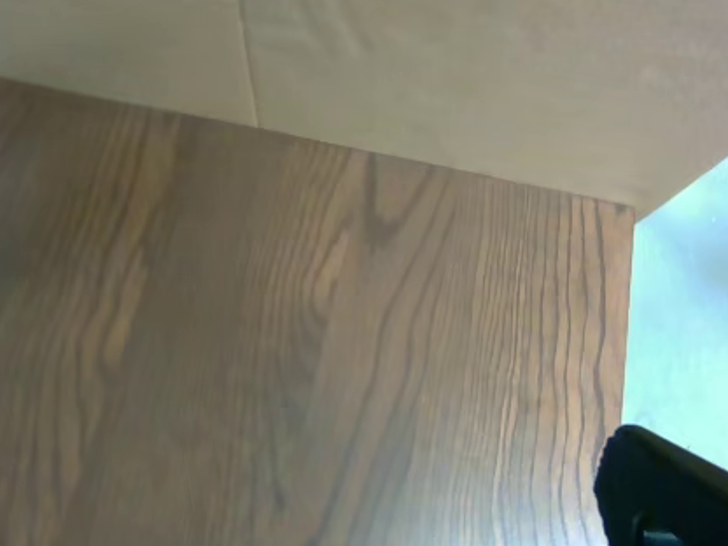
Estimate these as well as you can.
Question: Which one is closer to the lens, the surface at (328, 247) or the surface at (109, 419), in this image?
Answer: surface at (109, 419)

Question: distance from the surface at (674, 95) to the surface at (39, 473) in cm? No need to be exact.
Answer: 59

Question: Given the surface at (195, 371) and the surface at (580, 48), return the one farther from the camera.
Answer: surface at (195, 371)

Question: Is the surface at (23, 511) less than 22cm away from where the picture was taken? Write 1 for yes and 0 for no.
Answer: 0

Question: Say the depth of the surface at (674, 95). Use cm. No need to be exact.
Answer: 45

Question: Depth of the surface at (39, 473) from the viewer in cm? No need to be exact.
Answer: 46

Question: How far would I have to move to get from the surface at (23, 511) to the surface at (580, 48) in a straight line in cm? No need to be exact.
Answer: 57

